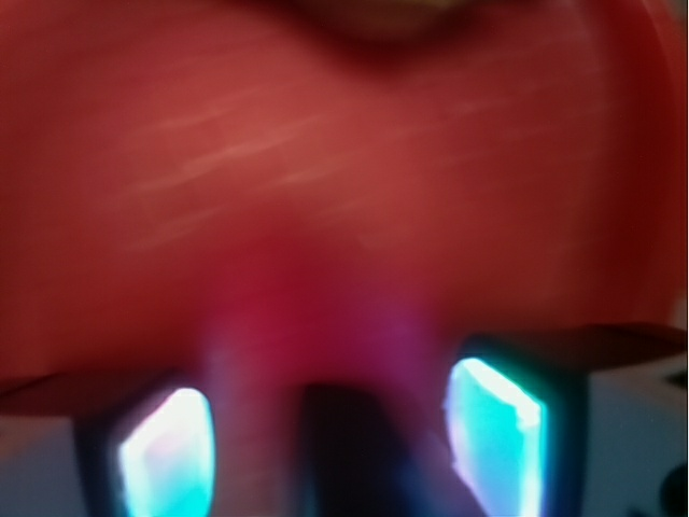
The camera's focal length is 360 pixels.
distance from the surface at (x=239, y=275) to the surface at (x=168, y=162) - 23 mm
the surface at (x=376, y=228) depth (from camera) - 68 mm
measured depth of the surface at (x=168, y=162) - 60 mm
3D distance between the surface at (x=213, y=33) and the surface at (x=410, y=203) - 47 mm
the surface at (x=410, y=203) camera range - 69 mm
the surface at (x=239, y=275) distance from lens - 64 mm
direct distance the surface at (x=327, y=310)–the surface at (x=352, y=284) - 7 mm
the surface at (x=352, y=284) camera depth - 67 mm
